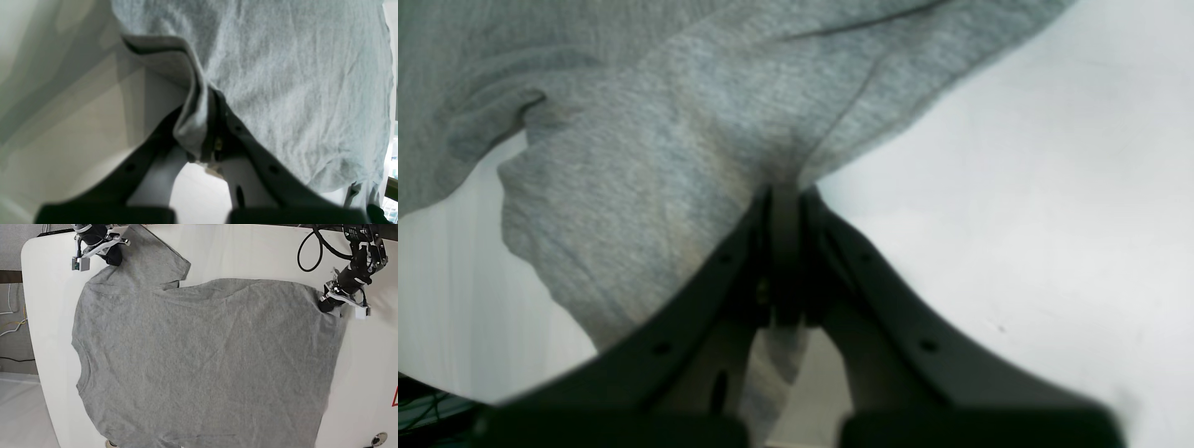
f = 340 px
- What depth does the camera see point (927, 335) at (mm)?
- I'd say 61 millimetres.
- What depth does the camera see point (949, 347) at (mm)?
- I'd say 58 millimetres.
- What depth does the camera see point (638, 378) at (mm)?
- I'd say 52 millimetres.
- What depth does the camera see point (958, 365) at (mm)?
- I'd say 55 millimetres.
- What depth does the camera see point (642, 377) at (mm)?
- I'd say 53 millimetres.
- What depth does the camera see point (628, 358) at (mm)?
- I'd say 56 millimetres.
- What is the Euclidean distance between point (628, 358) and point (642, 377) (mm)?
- About 6 millimetres apart.
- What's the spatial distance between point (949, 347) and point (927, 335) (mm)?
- It comes to 4 millimetres.
